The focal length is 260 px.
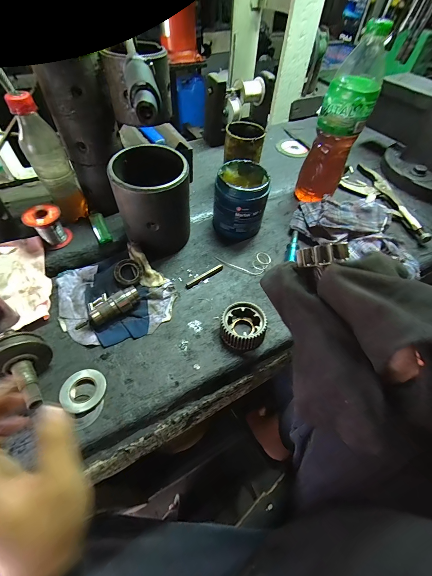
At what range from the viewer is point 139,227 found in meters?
0.385

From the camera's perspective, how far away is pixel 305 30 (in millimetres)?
721

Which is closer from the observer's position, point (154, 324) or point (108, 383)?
point (108, 383)

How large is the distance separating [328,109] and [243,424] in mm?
669

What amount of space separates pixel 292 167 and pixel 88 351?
0.585 meters

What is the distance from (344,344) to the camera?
0.198 m

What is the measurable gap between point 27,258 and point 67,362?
0.194 m

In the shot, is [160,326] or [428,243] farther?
[428,243]

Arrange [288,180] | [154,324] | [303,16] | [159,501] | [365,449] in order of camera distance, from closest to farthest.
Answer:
[365,449]
[154,324]
[288,180]
[303,16]
[159,501]

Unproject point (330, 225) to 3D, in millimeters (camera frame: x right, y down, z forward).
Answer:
(201, -110, 450)

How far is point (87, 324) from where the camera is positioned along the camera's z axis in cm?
36.0

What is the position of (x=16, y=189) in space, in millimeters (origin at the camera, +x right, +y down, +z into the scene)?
(-396, -196, 507)

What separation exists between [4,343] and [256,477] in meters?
0.966

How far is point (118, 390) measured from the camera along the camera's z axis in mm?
315

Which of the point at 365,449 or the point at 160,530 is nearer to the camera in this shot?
the point at 365,449

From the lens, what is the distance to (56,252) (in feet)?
1.410

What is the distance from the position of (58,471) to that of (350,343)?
0.225m

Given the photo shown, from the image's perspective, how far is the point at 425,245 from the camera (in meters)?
0.467

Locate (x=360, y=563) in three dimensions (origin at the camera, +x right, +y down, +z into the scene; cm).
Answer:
(11.1, 21.2, 19.7)

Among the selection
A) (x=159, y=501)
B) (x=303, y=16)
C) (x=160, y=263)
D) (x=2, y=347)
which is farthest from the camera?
(x=159, y=501)

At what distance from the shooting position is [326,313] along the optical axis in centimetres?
19.9

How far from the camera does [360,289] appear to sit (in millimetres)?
180

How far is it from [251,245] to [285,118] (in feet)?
2.142
